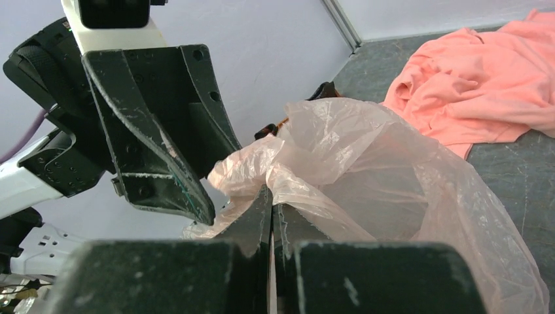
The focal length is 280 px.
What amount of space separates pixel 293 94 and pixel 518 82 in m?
0.547

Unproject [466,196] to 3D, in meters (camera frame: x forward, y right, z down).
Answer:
(0.204, 0.139, 0.028)

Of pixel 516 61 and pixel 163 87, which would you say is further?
pixel 516 61

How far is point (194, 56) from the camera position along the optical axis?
0.660 ft

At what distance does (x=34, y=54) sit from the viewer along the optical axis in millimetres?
209

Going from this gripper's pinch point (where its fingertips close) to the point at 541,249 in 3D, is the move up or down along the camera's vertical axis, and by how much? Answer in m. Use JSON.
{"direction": "down", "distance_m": 0.079}

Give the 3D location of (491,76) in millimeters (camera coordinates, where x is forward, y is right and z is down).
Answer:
(444, 341, -130)

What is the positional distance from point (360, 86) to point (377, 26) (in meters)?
0.211

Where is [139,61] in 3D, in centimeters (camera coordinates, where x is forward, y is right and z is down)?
(18.3, -8.9, -6.3)

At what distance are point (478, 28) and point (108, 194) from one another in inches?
35.75

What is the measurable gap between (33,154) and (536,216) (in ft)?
1.747

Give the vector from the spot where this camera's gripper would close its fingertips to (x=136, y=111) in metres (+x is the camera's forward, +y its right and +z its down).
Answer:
(0.013, -0.079, -0.044)

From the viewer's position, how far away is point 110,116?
0.568ft

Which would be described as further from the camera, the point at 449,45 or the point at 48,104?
the point at 449,45

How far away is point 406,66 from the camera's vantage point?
1.877ft

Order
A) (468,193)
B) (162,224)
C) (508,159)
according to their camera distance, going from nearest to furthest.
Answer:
(468,193)
(508,159)
(162,224)

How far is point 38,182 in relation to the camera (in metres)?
0.288

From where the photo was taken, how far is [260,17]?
75.1cm

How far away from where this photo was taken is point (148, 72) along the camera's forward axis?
0.186 meters

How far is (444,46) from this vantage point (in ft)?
1.712

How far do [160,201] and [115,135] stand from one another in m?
0.050

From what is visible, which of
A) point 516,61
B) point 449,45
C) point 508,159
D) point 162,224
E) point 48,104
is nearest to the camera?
point 48,104

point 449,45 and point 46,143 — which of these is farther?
point 449,45

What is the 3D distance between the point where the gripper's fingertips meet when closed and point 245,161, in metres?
0.022

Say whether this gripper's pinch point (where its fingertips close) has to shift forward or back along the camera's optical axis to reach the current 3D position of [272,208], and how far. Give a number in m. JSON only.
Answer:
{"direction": "back", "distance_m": 0.041}

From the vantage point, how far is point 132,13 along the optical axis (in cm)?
18.6

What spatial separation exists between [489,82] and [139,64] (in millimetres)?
498
